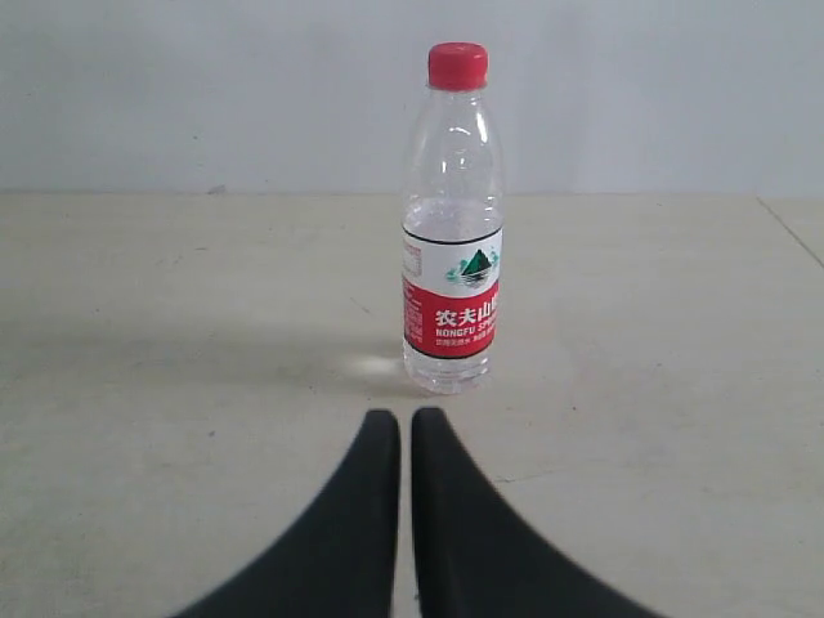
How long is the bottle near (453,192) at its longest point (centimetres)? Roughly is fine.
~23 cm.
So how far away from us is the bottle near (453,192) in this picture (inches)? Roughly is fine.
~14 in.
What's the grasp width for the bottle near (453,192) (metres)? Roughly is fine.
~0.06 m.
